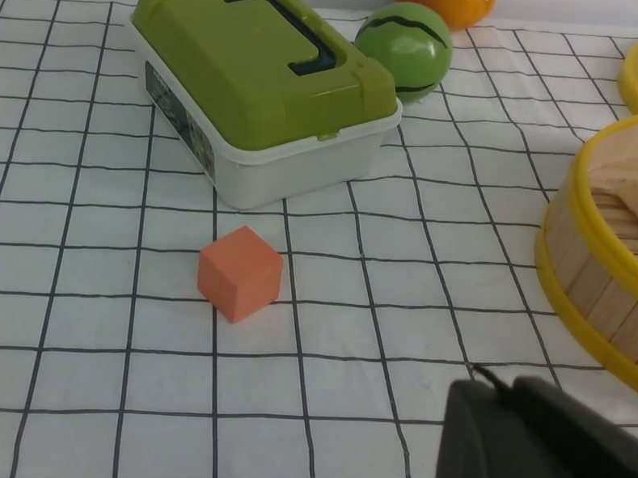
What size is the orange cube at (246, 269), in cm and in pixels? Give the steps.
Actual size ≈ 5.0 cm
Edge pixels: (205, 296), (276, 251)
Size in the image = √((276 - 205)² + (296 - 251)²) = 84 px
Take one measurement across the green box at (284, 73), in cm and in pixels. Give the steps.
Actual size ≈ 14.8 cm
Edge pixels: (160, 109), (359, 52)
Size in the image = √((359 - 160)² + (109 - 52)²) = 207 px
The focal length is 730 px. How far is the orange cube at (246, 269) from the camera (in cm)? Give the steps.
Depth = focal length × actual size / size in the image = 730 × 5.0 / 84 = 43.5 cm
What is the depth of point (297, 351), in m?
0.418
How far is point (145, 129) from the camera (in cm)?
55.8
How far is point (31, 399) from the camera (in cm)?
38.2
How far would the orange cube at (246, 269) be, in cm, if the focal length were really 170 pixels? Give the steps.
Depth = focal length × actual size / size in the image = 170 × 5.0 / 84 = 10.1 cm
